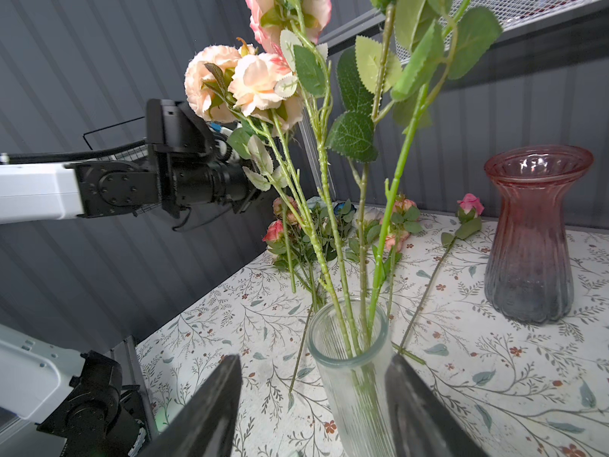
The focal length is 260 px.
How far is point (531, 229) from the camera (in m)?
0.313
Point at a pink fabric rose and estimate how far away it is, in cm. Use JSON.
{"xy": [471, 202], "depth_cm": 58.8}
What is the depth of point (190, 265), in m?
0.721
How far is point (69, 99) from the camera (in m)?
0.522
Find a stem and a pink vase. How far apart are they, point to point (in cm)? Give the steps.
Stem: pixel (453, 238), depth ≈ 55.2 cm
Pink vase: pixel (529, 281), depth ≈ 33.4 cm
Difference across the image ≈ 4.3 cm
Depth difference = 55.2 - 33.4 = 21.8 cm
Total distance = sqrt(difference across the image^2 + depth difference^2) = sqrt(4.3^2 + 21.8^2) = 22.2 cm
